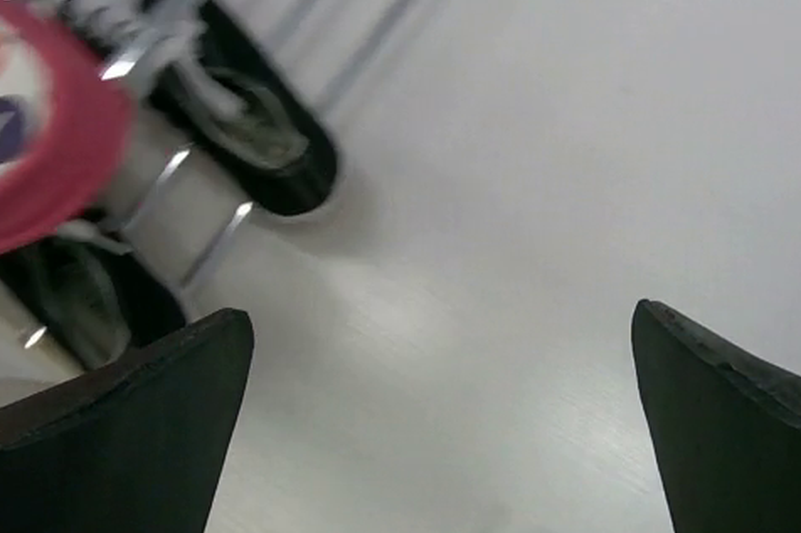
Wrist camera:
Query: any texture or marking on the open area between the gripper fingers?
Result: soft glare patches with faint streaks
Query: On which side, left or right, of the fingers is the spot at pixel x=7, y=137?
Result: left
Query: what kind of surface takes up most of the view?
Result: a plain, pale, slightly shiny surface
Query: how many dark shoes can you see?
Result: two
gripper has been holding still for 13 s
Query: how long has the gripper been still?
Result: 13 s
